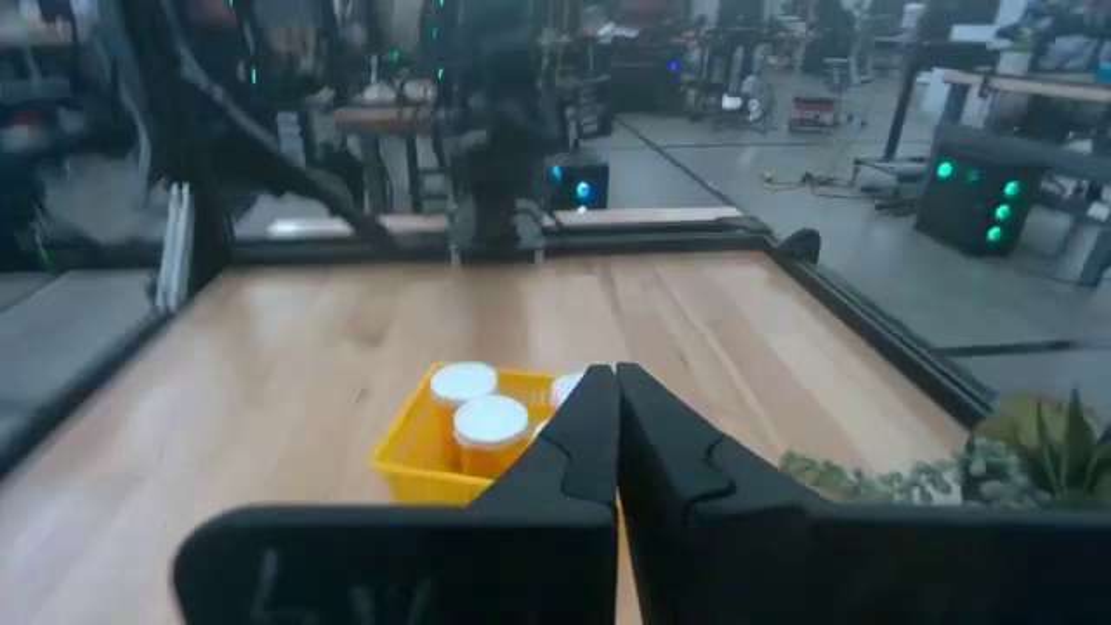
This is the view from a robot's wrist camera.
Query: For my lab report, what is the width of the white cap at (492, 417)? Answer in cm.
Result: Approx. 4.3 cm
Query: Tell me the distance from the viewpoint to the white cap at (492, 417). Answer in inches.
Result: Approx. 13.7 in
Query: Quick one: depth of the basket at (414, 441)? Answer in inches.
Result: Approx. 14.5 in
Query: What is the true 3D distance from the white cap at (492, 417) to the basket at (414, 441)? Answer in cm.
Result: Approx. 6.0 cm
